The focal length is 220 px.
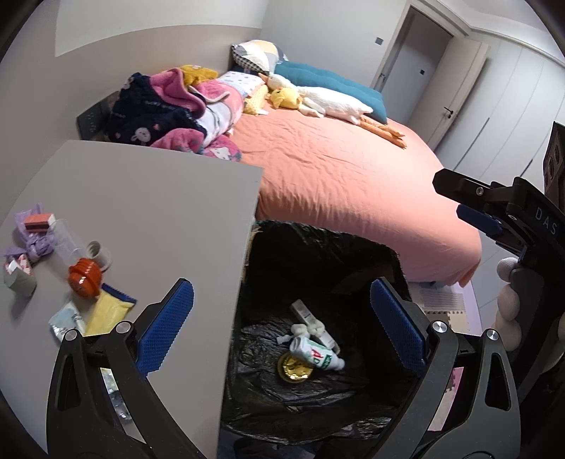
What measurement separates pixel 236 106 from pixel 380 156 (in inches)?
33.41

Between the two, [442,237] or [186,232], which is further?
[442,237]

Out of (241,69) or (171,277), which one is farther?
(241,69)

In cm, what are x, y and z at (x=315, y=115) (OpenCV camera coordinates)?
(20.8, -70.3, 127.2)

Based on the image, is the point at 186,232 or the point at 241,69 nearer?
the point at 186,232

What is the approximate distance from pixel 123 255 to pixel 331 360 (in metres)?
0.44

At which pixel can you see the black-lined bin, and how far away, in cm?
(317, 254), 44.2 cm

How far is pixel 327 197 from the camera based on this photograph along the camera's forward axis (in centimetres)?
81.9

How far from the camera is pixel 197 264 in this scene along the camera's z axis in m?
0.23

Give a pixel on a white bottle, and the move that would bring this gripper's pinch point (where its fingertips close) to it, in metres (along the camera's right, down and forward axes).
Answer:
[315, 354], offset (0.068, 0.238, 0.264)

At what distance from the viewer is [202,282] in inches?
8.49

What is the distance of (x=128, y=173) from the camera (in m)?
0.28

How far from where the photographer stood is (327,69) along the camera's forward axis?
7.089 feet

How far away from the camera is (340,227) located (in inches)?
33.32

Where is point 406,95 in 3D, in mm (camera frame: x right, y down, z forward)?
(2314, -2427, 3076)

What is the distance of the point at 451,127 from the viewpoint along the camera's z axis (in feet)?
5.91

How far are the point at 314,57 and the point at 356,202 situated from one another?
2294 mm

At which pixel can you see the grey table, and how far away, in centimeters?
(148, 212), 24.9 centimeters

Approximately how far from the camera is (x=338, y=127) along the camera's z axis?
124.7 centimetres

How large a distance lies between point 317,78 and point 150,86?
1.48 metres
